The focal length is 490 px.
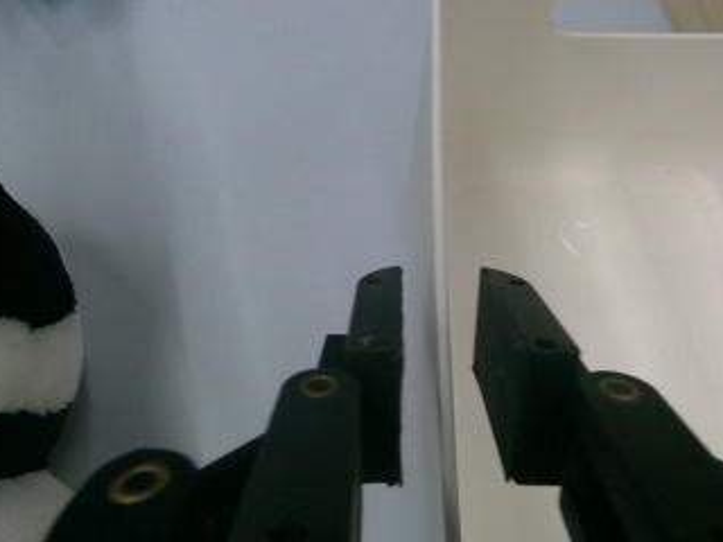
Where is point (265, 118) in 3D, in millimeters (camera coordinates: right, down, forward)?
(-49, -79, 257)

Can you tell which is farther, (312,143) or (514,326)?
(312,143)

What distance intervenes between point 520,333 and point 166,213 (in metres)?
0.21

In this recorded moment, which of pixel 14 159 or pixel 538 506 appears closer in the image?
pixel 538 506

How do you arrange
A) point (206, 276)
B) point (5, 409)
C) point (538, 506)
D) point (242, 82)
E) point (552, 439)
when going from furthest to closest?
point (242, 82) → point (206, 276) → point (538, 506) → point (5, 409) → point (552, 439)

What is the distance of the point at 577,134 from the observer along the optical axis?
220mm

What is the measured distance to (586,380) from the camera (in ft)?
0.22

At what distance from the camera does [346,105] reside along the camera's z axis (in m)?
0.26

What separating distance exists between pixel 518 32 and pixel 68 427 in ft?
0.81

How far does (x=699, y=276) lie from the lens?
23.0cm

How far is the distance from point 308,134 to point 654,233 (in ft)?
0.59

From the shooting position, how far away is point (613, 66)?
0.595 ft

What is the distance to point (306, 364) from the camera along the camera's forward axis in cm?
22.9

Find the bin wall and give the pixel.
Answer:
(437,170)

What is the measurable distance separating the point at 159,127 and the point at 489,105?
166mm

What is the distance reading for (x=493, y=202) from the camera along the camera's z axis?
24.0 centimetres

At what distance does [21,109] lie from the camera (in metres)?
0.26

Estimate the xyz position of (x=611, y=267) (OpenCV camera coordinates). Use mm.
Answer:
(122, -2, 232)
